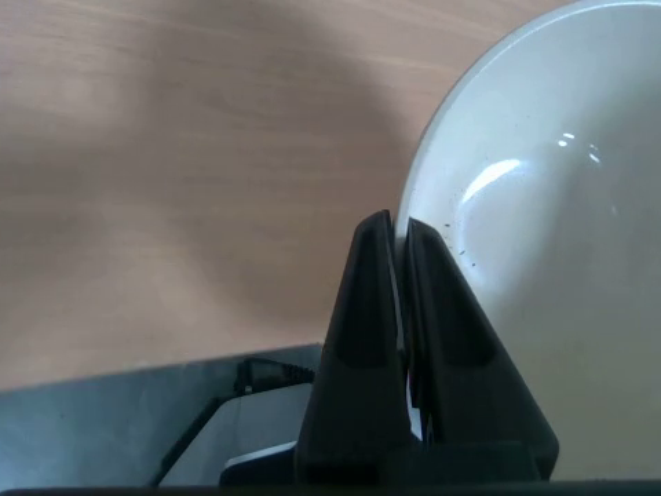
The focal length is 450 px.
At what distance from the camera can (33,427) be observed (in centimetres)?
77.4

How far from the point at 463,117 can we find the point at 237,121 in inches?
4.27

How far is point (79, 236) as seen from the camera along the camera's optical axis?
0.17m

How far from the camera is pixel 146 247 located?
175mm

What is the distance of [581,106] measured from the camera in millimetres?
156

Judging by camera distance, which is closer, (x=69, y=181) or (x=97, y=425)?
(x=69, y=181)

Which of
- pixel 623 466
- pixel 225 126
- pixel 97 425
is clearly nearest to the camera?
pixel 623 466

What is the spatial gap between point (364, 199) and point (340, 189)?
1.3 cm

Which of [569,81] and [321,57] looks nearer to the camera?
[569,81]

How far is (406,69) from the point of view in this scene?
10.33 inches

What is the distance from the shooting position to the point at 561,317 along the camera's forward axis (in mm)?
175

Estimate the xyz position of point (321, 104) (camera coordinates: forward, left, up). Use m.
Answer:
(0.229, 0.004, 0.074)

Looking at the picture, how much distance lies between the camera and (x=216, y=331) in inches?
6.98

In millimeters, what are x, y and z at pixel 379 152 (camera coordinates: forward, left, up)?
(236, -26, 51)

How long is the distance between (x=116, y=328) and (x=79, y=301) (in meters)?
0.01

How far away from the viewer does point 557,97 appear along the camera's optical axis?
0.15m

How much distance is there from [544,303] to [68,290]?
0.18 meters

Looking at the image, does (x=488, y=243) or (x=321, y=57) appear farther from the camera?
(x=321, y=57)

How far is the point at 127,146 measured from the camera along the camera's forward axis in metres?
0.18

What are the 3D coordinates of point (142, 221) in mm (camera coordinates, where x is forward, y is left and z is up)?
(177, 72, 10)

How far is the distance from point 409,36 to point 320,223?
0.476 ft

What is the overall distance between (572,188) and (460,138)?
60 millimetres

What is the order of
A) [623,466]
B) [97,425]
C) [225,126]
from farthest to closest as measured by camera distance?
[97,425] → [225,126] → [623,466]
